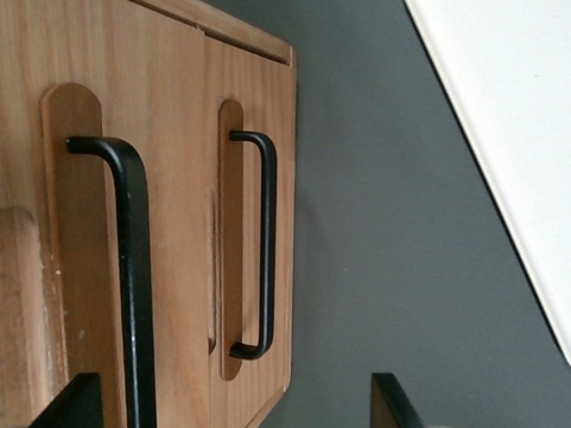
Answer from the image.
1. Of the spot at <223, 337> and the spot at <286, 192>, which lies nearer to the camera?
the spot at <223, 337>
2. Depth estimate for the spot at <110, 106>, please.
roughly 20.7 centimeters
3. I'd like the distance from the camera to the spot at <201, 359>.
roughly 30.2 centimeters
